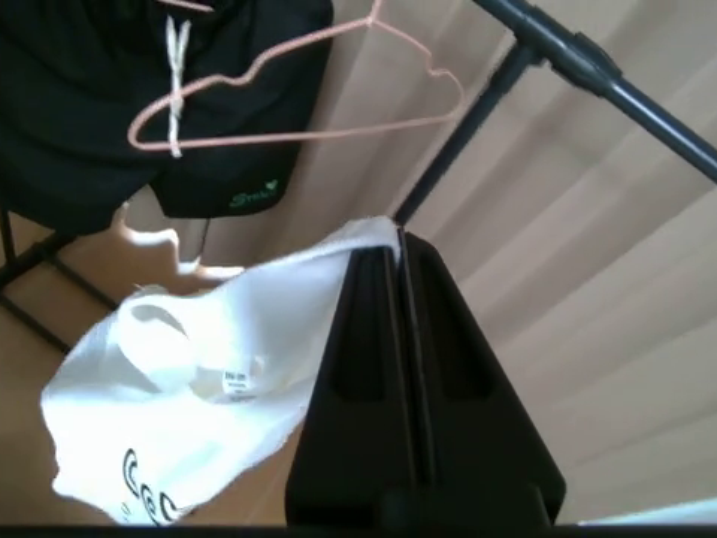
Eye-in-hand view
The spot at (x=613, y=209) lies at roughly 838 mm from the camera.
The distance from the spot at (x=399, y=163) to the spot at (x=711, y=130) is 535 mm.
Between the spot at (x=711, y=130) and the spot at (x=598, y=392), the lens is nearest to the spot at (x=711, y=130).
A straight line from the spot at (x=598, y=392) to the spot at (x=629, y=353) would be 151 mm long.
